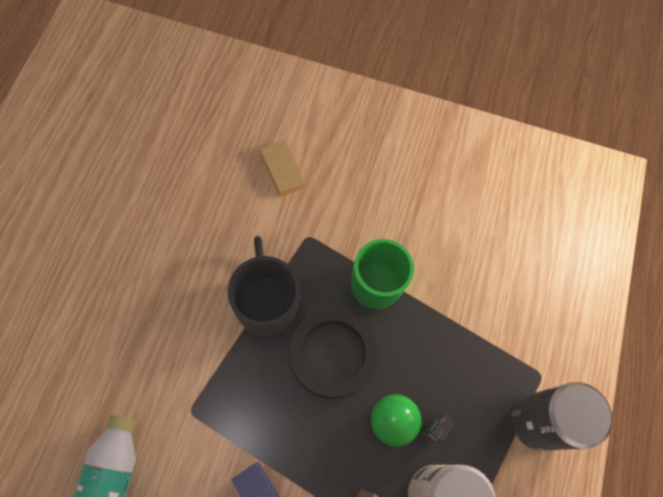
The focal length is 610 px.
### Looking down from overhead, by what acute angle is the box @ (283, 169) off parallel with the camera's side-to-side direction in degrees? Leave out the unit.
66

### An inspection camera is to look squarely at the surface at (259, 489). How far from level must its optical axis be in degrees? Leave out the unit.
90

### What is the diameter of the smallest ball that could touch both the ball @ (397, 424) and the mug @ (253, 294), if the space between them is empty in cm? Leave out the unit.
13.9

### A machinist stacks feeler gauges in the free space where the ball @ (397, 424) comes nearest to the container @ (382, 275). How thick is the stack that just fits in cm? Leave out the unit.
10.7

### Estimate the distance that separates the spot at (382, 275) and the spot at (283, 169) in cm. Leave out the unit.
19.3

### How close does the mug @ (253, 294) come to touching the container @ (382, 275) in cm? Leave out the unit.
6.5

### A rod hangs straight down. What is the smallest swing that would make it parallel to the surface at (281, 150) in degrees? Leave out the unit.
90

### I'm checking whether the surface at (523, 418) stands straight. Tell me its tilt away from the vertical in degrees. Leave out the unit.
0

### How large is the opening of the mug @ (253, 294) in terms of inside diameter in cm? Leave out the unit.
7.3

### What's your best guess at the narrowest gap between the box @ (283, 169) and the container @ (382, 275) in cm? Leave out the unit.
13.0

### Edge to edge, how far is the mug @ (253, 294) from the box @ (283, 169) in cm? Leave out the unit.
7.7

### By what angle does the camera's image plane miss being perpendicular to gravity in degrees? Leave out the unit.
20

